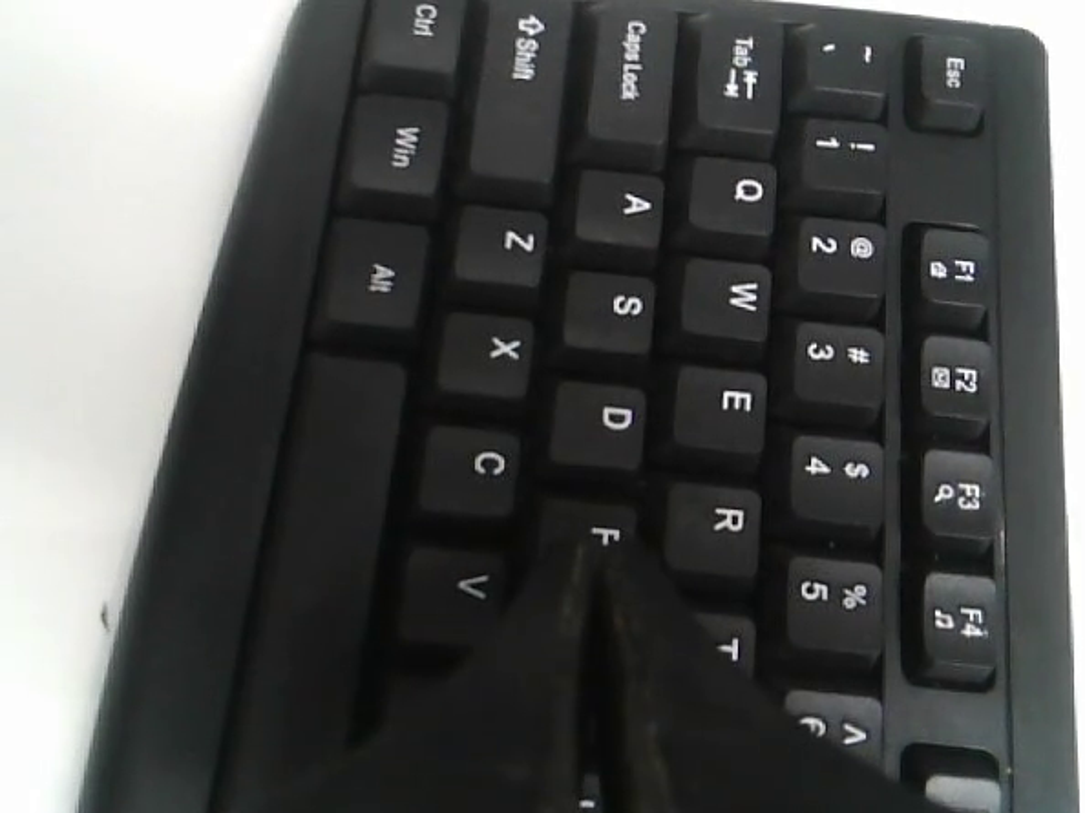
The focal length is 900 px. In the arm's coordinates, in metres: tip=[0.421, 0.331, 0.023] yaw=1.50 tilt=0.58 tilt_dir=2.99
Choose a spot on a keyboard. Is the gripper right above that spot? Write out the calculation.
Keyboard: pixel (684, 274)
Going straight down, the gripper lands at: (586, 648)
Offset right in the picture ≈ 0.016 m
Offset up in the picture ≈ 0.061 m
Picture right, in the arm's axes = (cos(yaw), sin(yaw)) = (cos(1.50), sin(1.50)) = (0.071, 0.997)
Picture up, in the arm's axes = (-sin(yaw), cos(yaw)) = (-0.997, 0.071)
Move = offset right × picture right + offset up × picture up = 0.016 × (0.071, 0.997) + 0.061 × (-0.997, 0.071) = (-0.060, 0.020) m
Target = tip + move = (0.421, 0.331) + (-0.060, 0.020) = (0.361, 0.351) m
Length of the move = √((-0.060)² + 0.020²) = 0.063 m
Lined up (within 0.02 m)? 0.063 ≥ 0.02, so no
